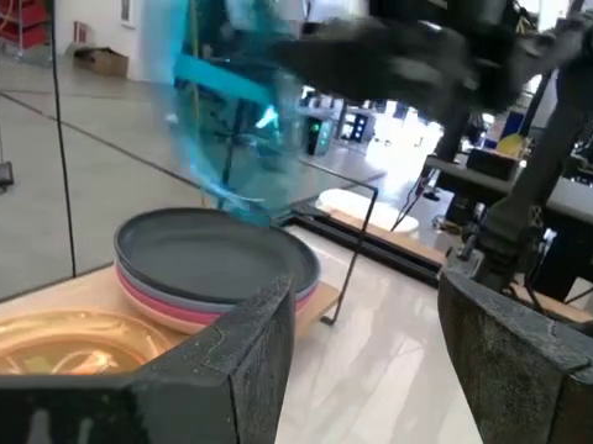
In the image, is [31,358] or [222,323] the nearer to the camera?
[222,323]

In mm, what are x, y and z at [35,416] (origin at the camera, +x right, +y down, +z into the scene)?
(-23, 18, 38)

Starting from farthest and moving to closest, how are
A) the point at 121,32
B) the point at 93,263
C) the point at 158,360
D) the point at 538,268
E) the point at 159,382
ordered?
the point at 121,32
the point at 93,263
the point at 538,268
the point at 158,360
the point at 159,382

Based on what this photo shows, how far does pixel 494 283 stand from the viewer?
615 mm

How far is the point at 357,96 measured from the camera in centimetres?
29.9

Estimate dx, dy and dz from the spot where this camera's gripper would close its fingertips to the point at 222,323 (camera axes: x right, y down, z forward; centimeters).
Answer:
(-3.3, -0.1, -3.3)

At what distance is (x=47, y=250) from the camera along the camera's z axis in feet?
6.598

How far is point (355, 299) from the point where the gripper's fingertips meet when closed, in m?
0.471

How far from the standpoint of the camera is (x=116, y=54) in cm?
578.1

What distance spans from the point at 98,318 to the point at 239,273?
0.143 meters

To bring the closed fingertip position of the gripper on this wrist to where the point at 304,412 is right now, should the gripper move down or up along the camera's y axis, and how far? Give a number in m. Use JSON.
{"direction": "down", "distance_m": 0.156}

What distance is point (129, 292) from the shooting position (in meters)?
0.366

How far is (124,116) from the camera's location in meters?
4.532

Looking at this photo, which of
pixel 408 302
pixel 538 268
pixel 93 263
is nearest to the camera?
pixel 408 302

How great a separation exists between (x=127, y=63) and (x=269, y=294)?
259.13 inches

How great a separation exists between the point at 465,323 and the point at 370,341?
1.379 feet

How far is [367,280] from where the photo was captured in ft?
2.047

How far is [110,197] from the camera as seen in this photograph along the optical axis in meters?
2.677

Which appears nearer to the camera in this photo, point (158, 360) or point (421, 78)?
point (158, 360)

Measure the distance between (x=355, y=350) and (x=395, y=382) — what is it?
0.060 meters

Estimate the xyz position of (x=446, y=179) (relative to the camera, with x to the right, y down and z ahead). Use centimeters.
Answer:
(37.5, -10.6, 97.0)

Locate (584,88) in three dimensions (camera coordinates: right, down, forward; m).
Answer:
(0.387, -0.180, 0.501)

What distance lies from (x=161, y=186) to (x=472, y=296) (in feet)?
10.260

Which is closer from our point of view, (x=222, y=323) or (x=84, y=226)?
(x=222, y=323)

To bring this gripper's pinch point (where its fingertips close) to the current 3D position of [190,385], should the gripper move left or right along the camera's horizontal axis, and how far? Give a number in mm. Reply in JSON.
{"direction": "left", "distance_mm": 32}

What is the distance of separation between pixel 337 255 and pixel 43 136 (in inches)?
142.50

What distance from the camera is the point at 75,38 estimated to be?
5.757 m
